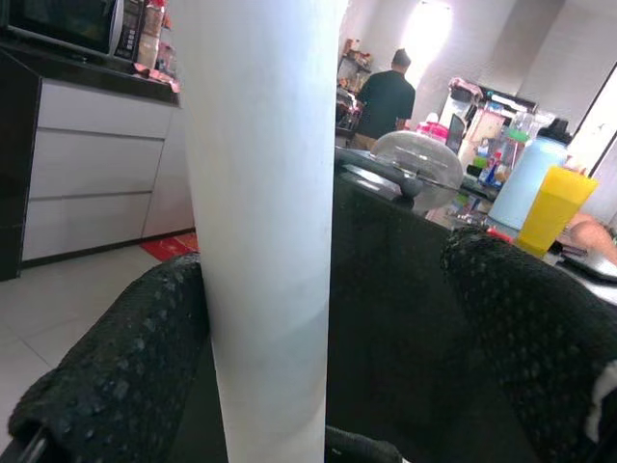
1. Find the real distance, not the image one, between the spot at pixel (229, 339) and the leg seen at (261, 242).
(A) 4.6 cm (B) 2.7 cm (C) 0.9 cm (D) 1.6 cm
B
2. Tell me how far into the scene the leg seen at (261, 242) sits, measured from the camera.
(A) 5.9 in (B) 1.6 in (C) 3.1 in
C
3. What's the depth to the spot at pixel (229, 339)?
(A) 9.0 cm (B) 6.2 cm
A
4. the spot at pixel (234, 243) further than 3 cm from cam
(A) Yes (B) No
A
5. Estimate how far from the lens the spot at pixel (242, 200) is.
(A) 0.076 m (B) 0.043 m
A
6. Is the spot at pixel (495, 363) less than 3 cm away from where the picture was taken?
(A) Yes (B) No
B
